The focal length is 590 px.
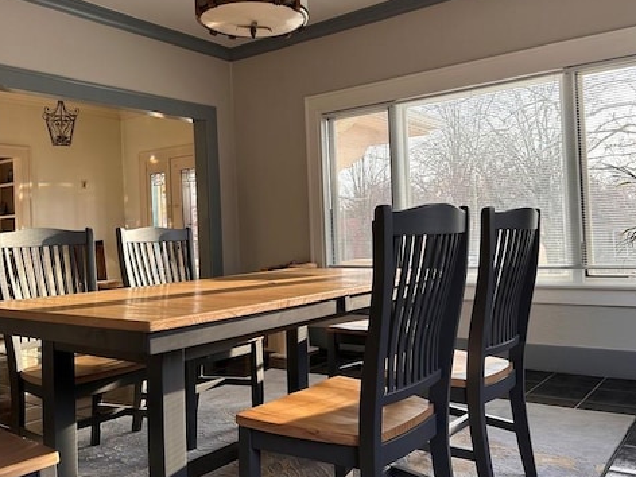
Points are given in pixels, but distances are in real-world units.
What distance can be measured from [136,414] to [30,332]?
3.17ft

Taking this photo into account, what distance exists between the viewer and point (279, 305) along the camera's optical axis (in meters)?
1.75

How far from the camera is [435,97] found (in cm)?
429

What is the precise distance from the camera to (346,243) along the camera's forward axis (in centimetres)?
485

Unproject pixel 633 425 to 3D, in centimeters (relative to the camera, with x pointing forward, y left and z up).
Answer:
(274, -148, -87)

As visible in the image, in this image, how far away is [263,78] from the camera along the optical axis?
5248 mm

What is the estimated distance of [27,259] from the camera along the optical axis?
2.46 m

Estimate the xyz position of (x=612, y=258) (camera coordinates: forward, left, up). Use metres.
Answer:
(3.55, -1.80, -0.12)

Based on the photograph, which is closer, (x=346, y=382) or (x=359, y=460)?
(x=359, y=460)

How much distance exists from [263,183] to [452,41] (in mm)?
2064

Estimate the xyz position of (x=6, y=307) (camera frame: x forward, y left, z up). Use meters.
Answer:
(1.76, 0.92, -0.20)

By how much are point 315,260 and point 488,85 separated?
1.96 metres

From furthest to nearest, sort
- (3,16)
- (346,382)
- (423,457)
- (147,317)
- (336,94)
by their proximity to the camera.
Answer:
(336,94) → (3,16) → (423,457) → (346,382) → (147,317)

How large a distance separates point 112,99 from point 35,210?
302 centimetres

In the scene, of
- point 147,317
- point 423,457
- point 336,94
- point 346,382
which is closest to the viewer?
point 147,317

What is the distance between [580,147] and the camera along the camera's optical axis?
3646 mm

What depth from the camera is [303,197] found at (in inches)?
198

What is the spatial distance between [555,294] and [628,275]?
450 millimetres

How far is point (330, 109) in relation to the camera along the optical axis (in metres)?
4.81

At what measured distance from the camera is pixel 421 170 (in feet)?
14.4

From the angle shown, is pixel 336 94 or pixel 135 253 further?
pixel 336 94

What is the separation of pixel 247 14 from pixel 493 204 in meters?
2.40

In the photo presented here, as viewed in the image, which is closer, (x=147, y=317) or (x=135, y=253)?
(x=147, y=317)
